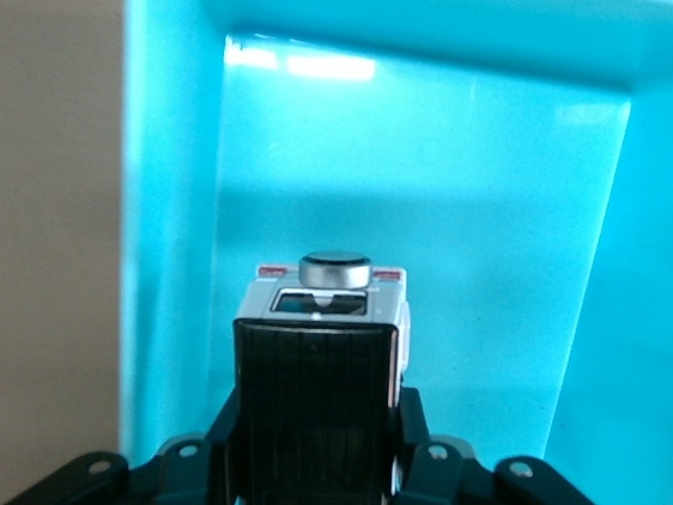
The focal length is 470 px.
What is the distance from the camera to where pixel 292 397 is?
0.124m

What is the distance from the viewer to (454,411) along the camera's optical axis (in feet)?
0.942

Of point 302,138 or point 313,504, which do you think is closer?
point 313,504

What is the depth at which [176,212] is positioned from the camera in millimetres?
182

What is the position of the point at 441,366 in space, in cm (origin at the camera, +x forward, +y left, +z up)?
(27.8, -6.3, -6.9)

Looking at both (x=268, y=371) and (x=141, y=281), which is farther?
(x=141, y=281)

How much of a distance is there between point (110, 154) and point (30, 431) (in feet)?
0.549

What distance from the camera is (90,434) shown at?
276 millimetres

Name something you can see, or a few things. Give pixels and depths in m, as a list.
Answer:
- cyan bin (165,196): 0.169 m
- white jeep toy (322,304): 0.132 m

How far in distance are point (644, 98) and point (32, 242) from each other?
331 millimetres

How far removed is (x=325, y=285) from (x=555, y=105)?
0.609 feet

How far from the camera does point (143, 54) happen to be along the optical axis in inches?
5.25

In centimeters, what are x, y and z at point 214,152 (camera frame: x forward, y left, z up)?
(23.0, 6.0, 4.9)

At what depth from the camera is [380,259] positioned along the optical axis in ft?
0.849

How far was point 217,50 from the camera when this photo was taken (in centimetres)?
21.2

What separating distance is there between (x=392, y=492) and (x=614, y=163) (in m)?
0.224

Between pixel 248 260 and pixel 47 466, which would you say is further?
pixel 47 466

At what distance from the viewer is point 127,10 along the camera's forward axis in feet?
0.728
